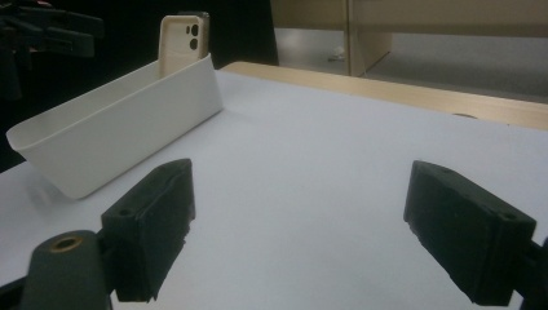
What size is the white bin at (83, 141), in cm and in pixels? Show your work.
Actual size: about 25.9 cm
Edge pixels: (34, 167), (216, 85)
Apparent size = sqrt((216 - 34)^2 + (167 - 85)^2) = 200 px
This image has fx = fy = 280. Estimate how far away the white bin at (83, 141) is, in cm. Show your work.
Depth = focal length * actual size / apparent size = 280 * 25.9 / 200 = 36.3 cm
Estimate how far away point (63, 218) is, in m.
0.34
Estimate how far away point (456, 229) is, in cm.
7.4
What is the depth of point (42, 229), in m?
0.34
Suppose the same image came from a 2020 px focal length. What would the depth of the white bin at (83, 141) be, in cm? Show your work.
Depth = focal length * actual size / apparent size = 2020 * 25.9 / 200 = 261.6 cm
